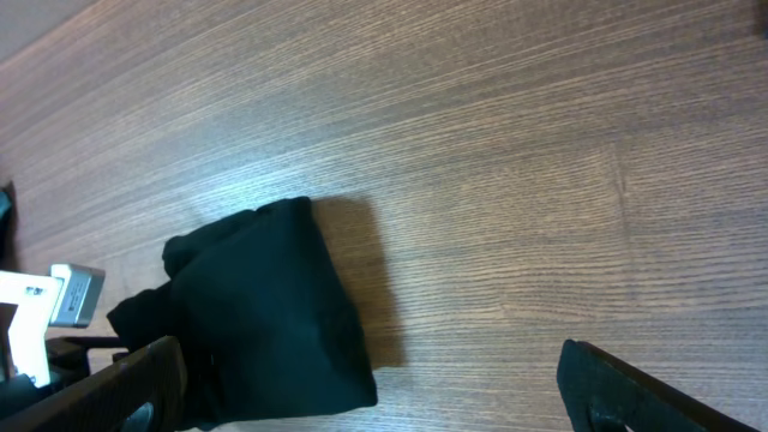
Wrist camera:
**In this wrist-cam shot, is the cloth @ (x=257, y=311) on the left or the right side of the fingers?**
left

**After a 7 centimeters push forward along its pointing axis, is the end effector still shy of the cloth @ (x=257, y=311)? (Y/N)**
Y

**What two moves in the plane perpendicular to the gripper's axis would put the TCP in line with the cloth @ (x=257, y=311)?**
8.7 centimeters to the left, 10.3 centimeters down

